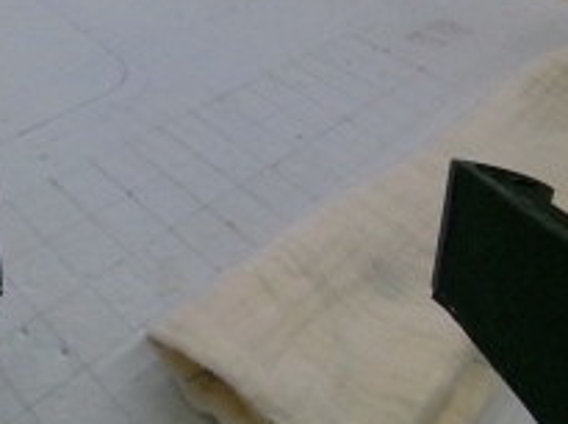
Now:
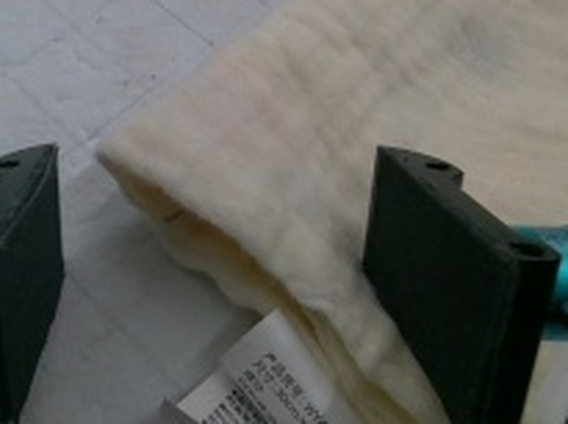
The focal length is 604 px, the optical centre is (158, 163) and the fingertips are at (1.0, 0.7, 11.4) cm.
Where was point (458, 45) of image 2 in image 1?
[371, 278]
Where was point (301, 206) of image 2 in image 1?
[264, 361]
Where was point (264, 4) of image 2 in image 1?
[253, 244]
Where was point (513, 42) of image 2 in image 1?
[407, 277]
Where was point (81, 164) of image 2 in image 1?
[133, 342]
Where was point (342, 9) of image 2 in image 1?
[295, 252]
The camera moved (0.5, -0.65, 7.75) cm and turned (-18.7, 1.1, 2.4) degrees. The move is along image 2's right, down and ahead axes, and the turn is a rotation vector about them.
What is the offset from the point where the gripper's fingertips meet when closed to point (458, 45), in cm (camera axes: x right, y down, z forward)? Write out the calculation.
In image 1: (371, 278)
Lens distortion: small
Corrected for the turn = (371, 278) rotated by (18.7, -1.1, -2.4) degrees = (357, 70)
Parallax in x = 357 - 458 = -101 px
Pixels from centre = 357 - 158 = 199 px
Depth = (focal length * move right - pixels from centre * move ahead) / parallax = (604 * 0.5 - 199 * 7.75) / (-101) = (302 - 1542.25) / (-101) = -1240.25 / (-101) = 12.3 cm
Right of the camera = (x - centre x) * depth / focal length = (458 - 158) * 12.3 / 604 = 6.1 cm
Down from the camera = (y - centre y) * depth / focal length = (45 - 163) * 12.3 / 604 = -2.4 cm
From the fingertips = (right, down, depth) - fingertips = (6.1, -2.4, 12.3) - (1.0, 0.7, 11.4) = (5.1, -3.1, 0.9) cm
Between the fingers? no
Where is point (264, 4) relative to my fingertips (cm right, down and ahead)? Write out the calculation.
In image 1: (253, 244)
Lens distortion: small
Corrected for the turn = (253, 244) rotated by (18.7, -1.1, -2.4) degrees = (241, 41)
Parallax in y = 41 - 4 = 37 px
Pixels from centre = 41 - 163 = -122 px
Depth = (focal length * move down - pixels from centre * move ahead) / parallax = (604 * (-0.65) - (-122) * 7.75) / 37 = (-392.6 - (-945.5)) / 37 = 552.9 / 37 = 14.9 cm
Right of the camera = (x - centre x) * depth / focal length = (264 - 158) * 14.9 / 604 = 2.6 cm
Down from the camera = (y - centre y) * depth / focal length = (4 - 163) * 14.9 / 604 = -3.9 cm
From the fingertips = (right, down, depth) - fingertips = (2.6, -3.9, 14.9) - (1.0, 0.7, 11.4) = (1.6, -4.6, 3.5) cm
Between the fingers? no
